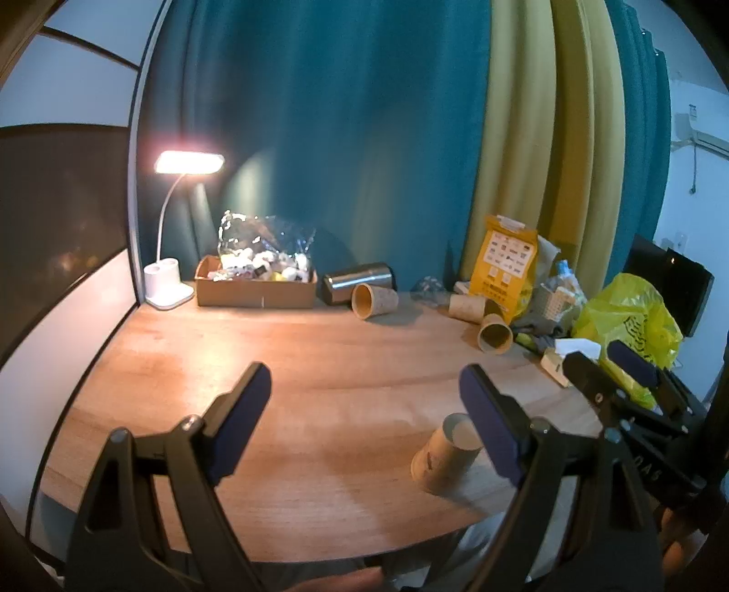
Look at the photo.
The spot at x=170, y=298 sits 49.3 cm from the camera.
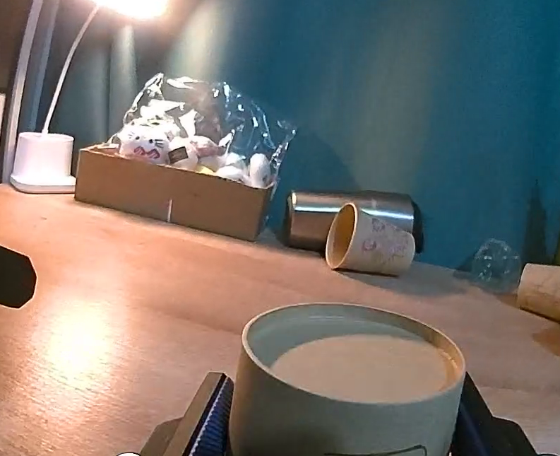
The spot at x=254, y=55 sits 58.3 cm from the camera.
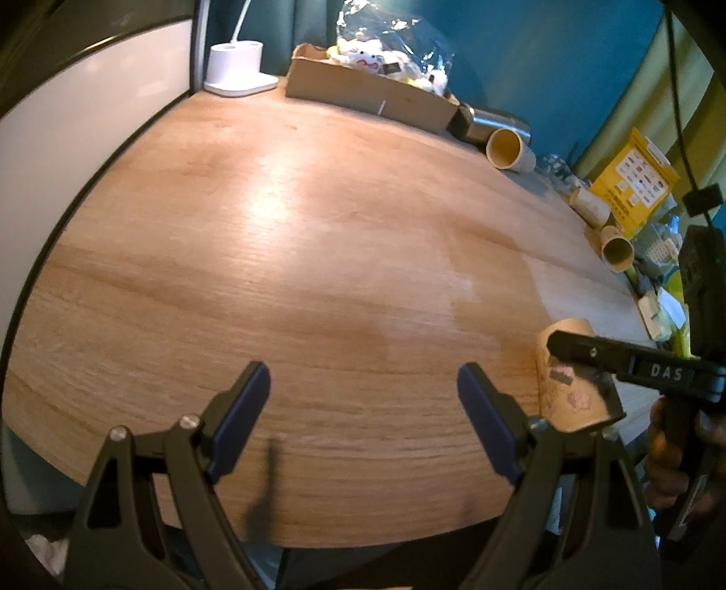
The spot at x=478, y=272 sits 23.0 cm from the camera.
